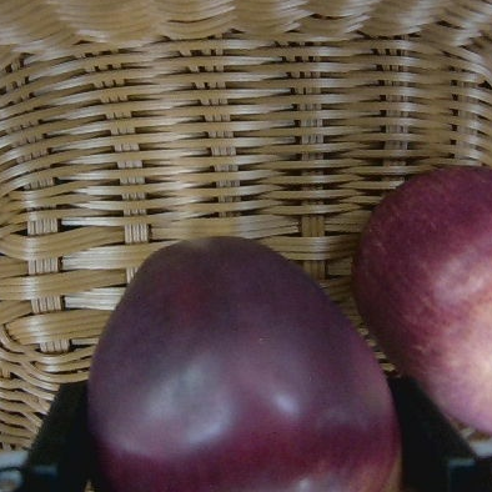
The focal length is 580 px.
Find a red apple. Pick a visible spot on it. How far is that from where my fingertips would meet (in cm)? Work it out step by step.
Where the fingertips would meet: pixel (235, 401), depth ~ 16.0 cm
Red apple: pixel (471, 266), depth ~ 16.2 cm
Ahead = object depth - fingertip depth = 16.2 - 16.0 = 0.2 cm
Right of the fingertips ~ 6.6 cm
Down from the fingertips ~ -3.7 cm
Distance = sqrt(ahead**2 + right**2 + down**2) = sqrt(0.2**2 + 6.6**2 + (-3.7)**2) = 7.6 cm
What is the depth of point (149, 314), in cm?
14.9
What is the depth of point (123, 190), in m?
0.203
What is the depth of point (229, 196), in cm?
20.9
